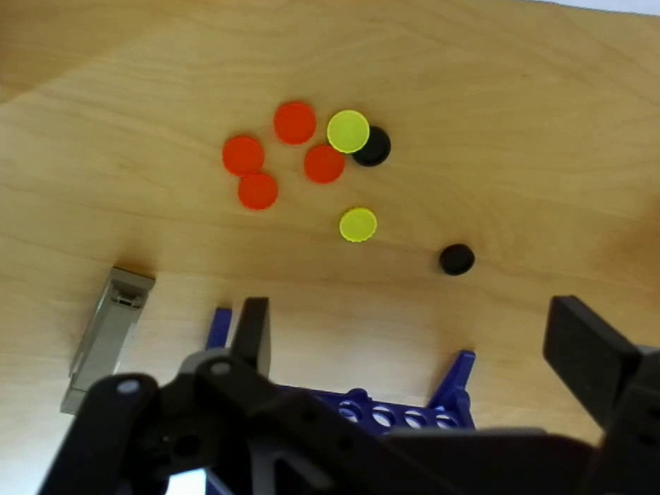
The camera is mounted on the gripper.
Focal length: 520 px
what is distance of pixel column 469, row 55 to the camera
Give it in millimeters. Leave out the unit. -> 377
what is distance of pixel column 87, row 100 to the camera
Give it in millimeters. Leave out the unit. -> 357
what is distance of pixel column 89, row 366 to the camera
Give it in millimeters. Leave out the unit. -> 430
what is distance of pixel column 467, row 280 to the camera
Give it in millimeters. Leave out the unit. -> 497
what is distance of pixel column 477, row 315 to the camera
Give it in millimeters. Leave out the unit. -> 525
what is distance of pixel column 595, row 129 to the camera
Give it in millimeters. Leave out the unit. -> 424
